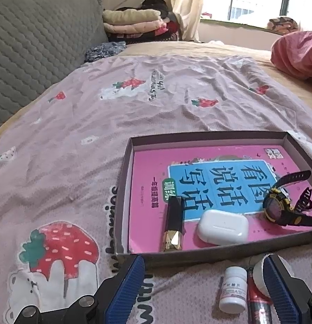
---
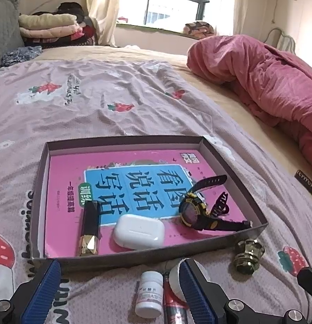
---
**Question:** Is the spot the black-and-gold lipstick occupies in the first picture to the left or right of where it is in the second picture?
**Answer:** right

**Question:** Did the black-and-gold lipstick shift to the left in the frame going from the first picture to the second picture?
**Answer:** yes

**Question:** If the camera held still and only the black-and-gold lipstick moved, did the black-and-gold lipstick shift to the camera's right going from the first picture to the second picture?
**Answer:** no

